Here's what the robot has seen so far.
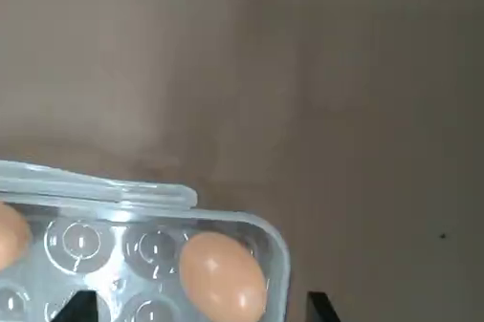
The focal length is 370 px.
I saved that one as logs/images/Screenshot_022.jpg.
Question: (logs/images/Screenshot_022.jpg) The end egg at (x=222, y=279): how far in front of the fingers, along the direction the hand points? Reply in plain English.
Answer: 3.7 cm more.

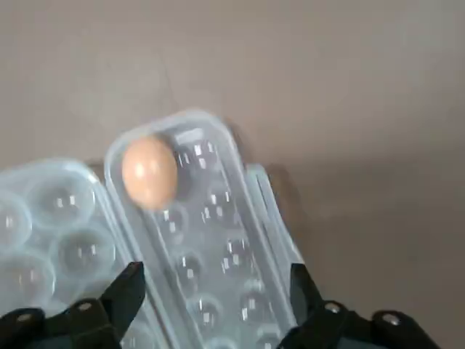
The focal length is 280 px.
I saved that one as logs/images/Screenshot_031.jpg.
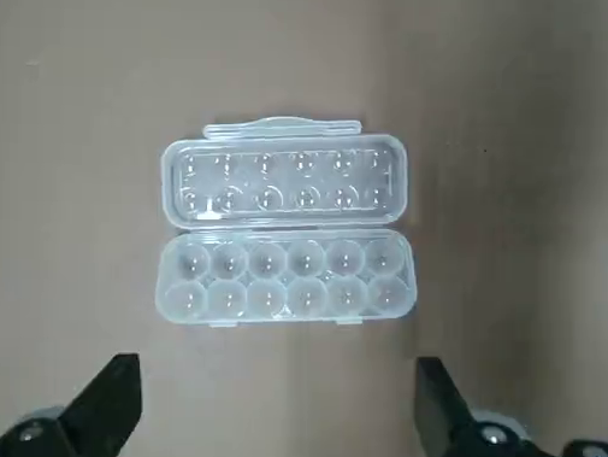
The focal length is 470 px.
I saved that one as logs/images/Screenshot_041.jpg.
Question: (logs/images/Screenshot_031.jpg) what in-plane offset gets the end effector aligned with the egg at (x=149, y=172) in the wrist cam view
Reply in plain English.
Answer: Correction is 5.5 cm to the left and 4.8 cm up.

